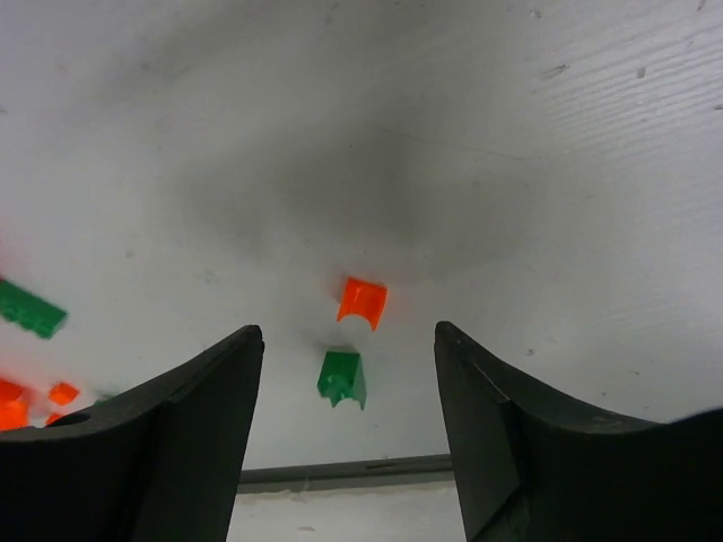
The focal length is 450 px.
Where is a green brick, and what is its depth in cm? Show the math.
Location: (24, 309)
Edges: (20, 325), (34, 296)
Span in pixels = √((34 − 20)² + (325 − 296)²) = 32 px
True span ≈ 1.6 cm
Distance from the camera = focal length × true span ÷ span in pixels = 450 × 1.6 ÷ 32 = 22.5 cm
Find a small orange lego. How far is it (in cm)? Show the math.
Location: (365, 298)
Edges: (343, 298), (383, 309)
Span in pixels = √((383 − 343)² + (309 − 298)²) = 41 px
True span ≈ 1.6 cm
Distance from the camera = focal length × true span ÷ span in pixels = 450 × 1.6 ÷ 41 = 17.6 cm
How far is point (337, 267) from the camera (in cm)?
16.9
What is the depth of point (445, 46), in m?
0.113
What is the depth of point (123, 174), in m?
0.157
